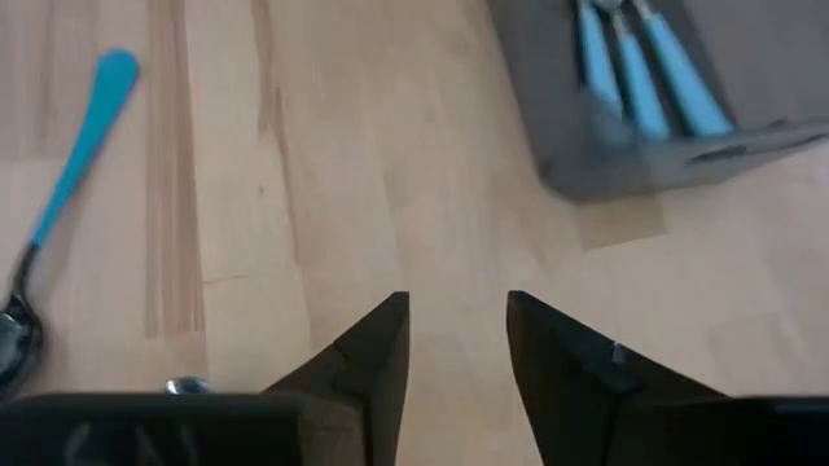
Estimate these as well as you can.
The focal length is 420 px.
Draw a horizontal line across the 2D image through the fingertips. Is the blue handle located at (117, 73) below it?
no

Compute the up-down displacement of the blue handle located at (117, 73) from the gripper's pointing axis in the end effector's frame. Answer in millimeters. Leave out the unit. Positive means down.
-58

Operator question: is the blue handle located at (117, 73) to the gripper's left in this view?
yes

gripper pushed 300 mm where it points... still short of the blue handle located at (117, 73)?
no

